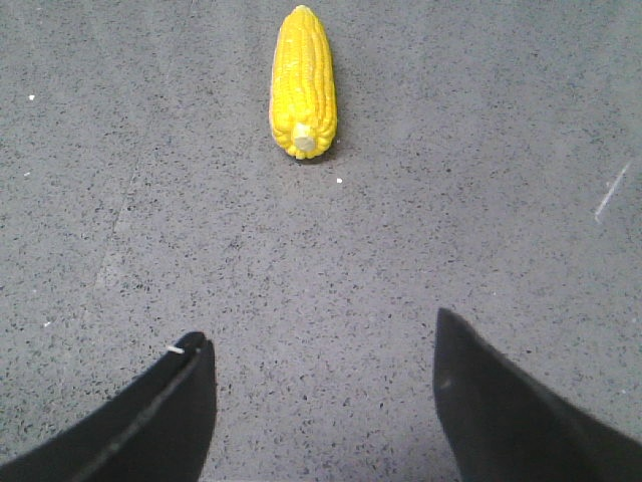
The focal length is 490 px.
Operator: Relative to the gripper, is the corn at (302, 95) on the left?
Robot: yes
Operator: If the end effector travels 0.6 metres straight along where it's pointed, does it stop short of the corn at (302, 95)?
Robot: no
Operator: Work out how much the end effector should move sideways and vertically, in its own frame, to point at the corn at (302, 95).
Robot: left by 0.016 metres, up by 0.036 metres
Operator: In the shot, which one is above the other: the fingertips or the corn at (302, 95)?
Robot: the corn at (302, 95)
